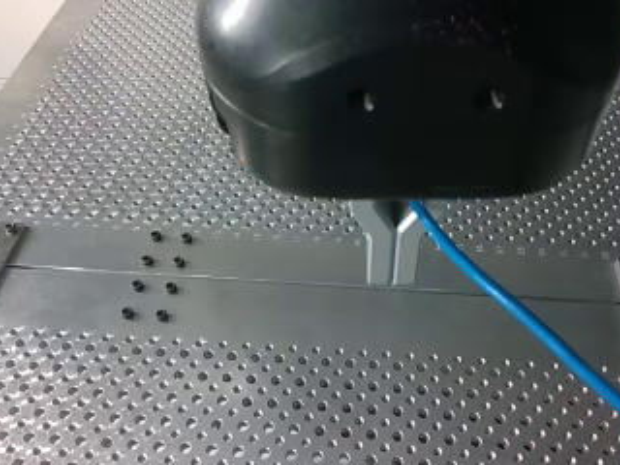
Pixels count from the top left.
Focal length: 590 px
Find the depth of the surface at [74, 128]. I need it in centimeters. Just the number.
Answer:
70.3
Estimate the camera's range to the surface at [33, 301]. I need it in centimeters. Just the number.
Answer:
54.3
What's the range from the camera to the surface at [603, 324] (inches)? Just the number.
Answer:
19.9
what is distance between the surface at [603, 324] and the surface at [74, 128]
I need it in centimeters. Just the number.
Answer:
59.9
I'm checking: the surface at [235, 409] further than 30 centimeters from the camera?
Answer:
Yes.
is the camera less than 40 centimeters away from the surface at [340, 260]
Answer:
No.
